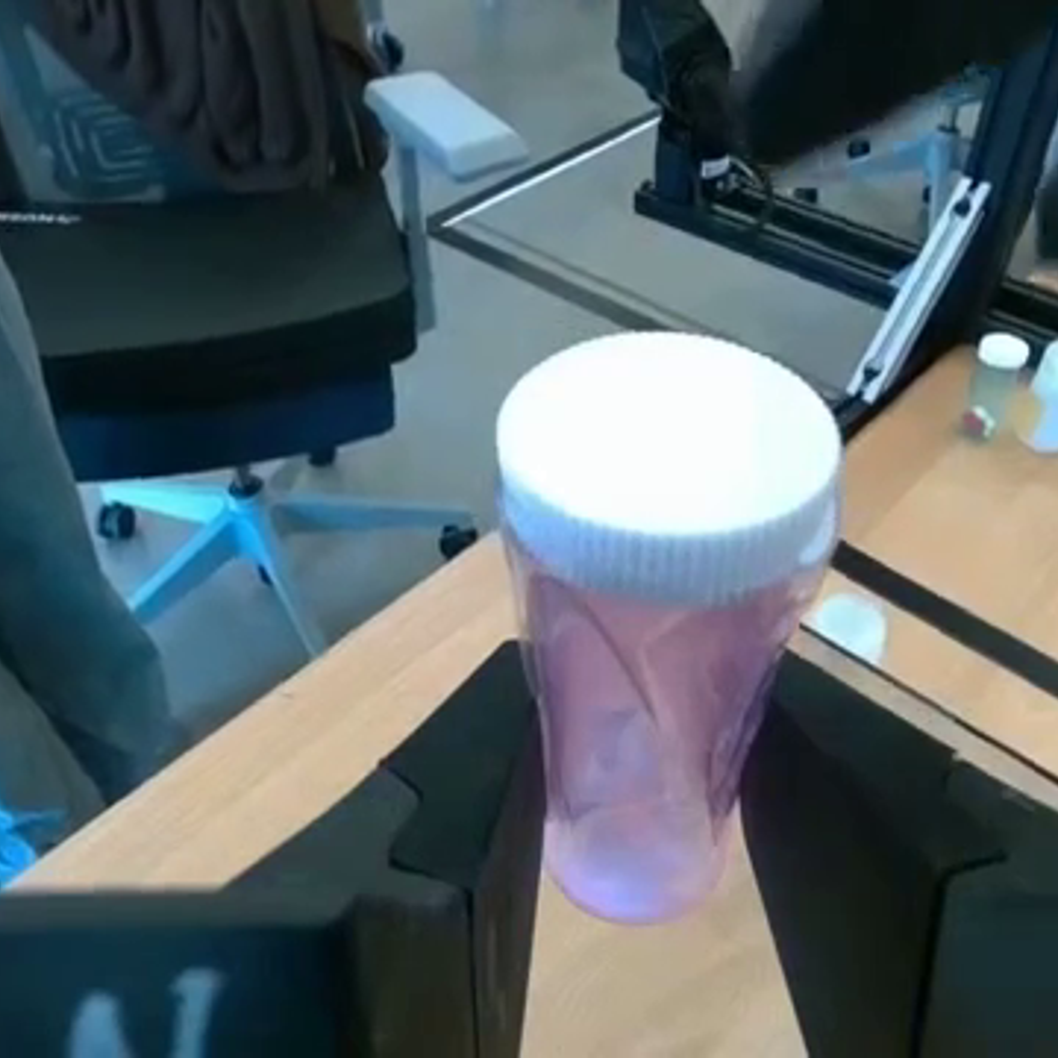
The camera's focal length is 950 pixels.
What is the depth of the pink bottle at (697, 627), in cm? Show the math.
True span ≈ 2.2 cm
Opposite edges: (524, 627), (794, 627)
Apparent span = 794 - 524 = 270 px
Depth = focal length × true span / apparent span = 950 × 2.2 / 270 = 7.7 cm
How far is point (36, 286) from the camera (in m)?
1.105
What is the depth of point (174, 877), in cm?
22.6
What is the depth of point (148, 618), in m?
1.441
